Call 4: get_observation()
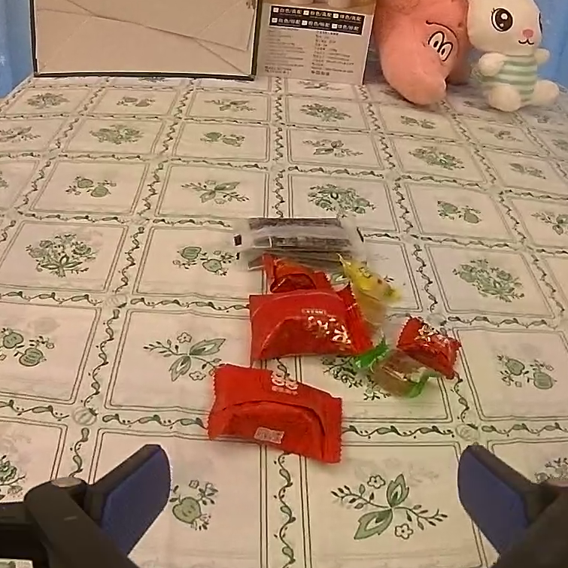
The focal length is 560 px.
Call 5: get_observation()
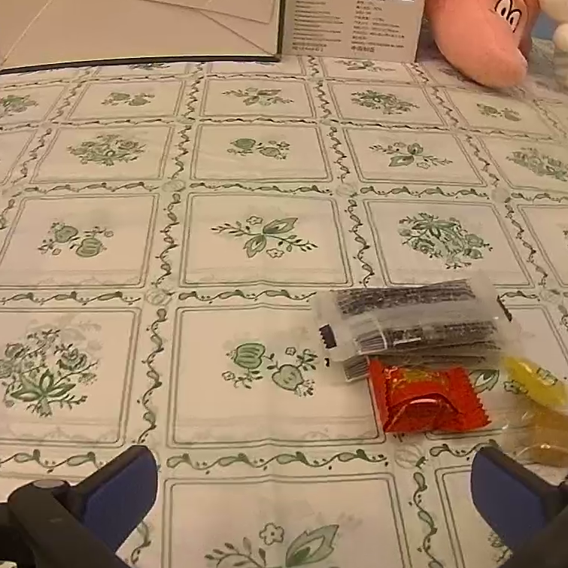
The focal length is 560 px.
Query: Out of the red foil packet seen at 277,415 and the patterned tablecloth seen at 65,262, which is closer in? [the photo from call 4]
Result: the red foil packet
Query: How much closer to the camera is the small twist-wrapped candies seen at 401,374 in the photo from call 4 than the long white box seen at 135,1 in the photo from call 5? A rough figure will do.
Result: 11cm
